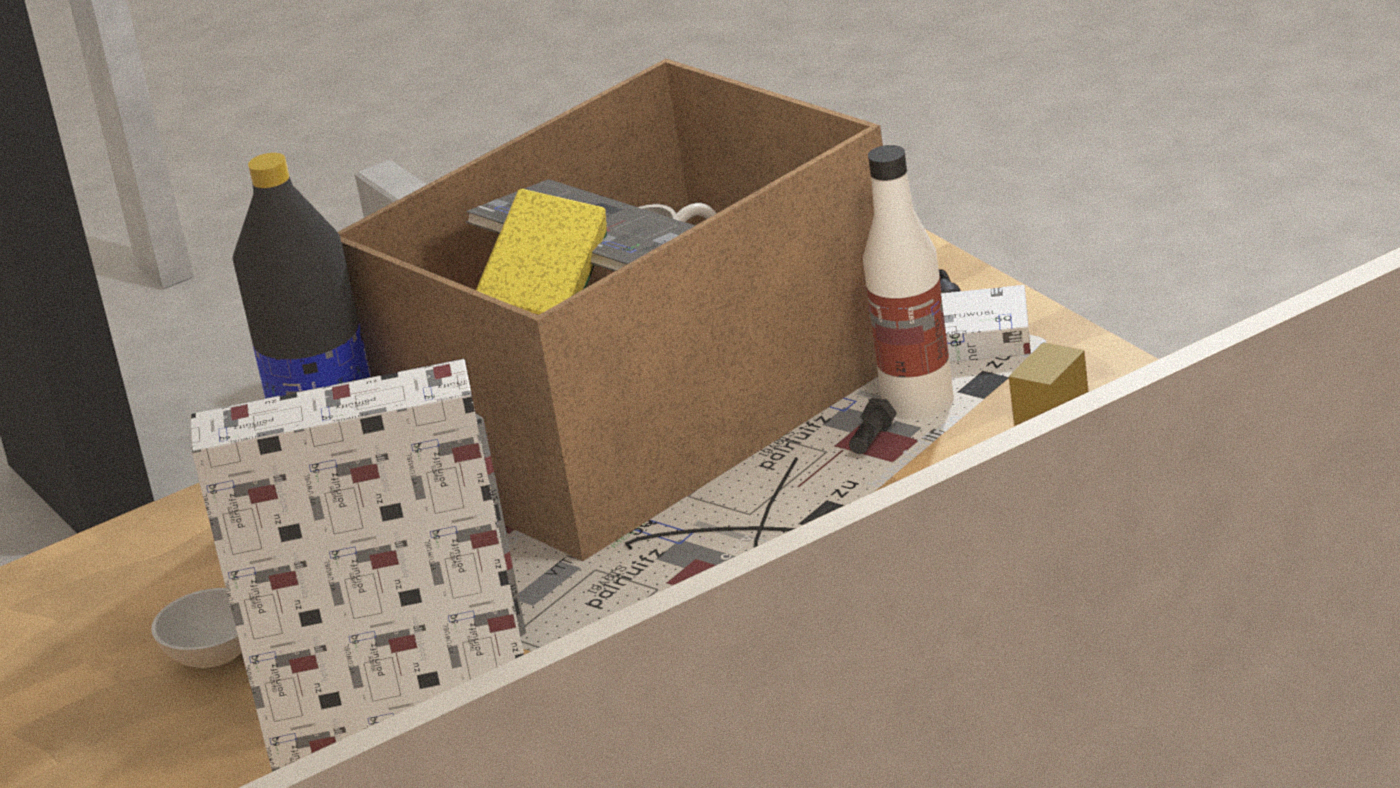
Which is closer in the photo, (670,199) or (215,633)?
(215,633)

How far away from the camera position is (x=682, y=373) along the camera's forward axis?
9.137ft

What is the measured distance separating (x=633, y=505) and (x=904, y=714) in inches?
22.01

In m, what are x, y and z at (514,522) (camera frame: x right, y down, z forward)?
(-0.150, 0.104, 2.818)

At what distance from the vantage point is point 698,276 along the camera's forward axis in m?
2.77

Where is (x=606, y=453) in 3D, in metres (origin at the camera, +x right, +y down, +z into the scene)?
(-0.074, 0.047, 2.750)

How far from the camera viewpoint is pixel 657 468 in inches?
110.07

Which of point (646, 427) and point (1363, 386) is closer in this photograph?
point (1363, 386)

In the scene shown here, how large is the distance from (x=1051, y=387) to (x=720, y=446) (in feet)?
0.89

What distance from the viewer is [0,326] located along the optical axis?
4.26 metres

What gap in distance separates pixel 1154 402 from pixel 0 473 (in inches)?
98.47

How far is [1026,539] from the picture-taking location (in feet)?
7.47

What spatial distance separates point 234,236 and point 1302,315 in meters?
2.86

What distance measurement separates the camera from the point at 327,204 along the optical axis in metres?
5.04

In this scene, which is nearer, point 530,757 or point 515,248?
point 530,757

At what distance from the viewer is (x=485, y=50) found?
213.79 inches

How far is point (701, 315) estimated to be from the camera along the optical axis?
278.2cm
